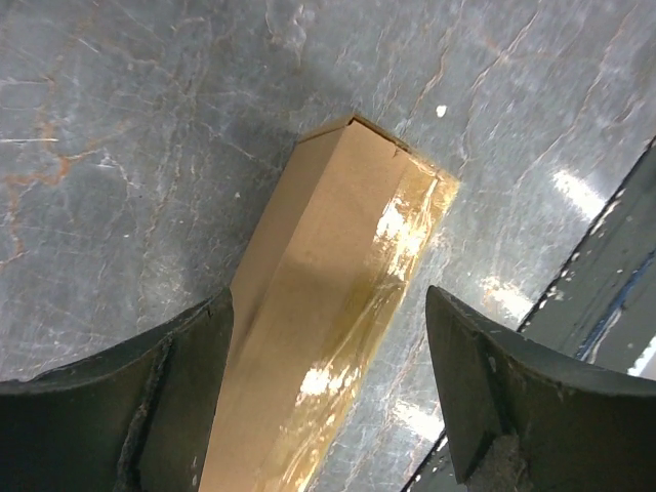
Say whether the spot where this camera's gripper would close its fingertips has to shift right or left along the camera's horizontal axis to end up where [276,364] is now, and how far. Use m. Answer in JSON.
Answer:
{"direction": "left", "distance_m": 0.019}

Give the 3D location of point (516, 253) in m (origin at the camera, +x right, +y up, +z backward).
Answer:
(0.129, -0.005, -0.285)

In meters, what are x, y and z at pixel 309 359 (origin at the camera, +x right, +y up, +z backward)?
(-0.010, -0.043, -0.153)

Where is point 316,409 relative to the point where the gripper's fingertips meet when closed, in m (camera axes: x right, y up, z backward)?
(-0.005, -0.044, -0.008)

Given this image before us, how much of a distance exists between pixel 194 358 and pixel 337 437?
195mm

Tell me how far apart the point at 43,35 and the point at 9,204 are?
0.275ft

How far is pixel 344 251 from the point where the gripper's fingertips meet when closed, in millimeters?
19

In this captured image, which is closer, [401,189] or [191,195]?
[401,189]

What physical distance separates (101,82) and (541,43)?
10.49 inches

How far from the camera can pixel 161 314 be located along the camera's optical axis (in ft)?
0.743

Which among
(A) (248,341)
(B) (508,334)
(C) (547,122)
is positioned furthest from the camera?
(C) (547,122)

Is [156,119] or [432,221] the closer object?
[432,221]

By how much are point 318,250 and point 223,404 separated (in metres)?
0.066

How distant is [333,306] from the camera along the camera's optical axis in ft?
0.498

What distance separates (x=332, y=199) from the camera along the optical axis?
146mm

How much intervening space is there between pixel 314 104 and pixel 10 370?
21.8cm

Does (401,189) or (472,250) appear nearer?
(401,189)

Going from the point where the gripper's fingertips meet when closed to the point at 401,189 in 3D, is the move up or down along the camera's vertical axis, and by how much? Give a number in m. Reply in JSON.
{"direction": "up", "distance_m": 0.041}

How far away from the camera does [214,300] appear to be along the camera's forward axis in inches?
5.12

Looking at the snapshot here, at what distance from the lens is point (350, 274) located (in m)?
0.152

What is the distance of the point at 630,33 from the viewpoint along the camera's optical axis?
0.919 feet

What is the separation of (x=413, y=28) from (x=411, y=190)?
0.456 feet

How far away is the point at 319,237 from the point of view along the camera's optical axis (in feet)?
0.481

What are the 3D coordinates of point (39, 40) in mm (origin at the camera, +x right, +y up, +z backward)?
(-141, 99, -191)

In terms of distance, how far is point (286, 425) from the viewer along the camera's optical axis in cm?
15.5

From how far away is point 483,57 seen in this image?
9.96 inches

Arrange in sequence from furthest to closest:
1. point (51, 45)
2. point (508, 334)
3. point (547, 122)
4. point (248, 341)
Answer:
point (547, 122), point (51, 45), point (248, 341), point (508, 334)
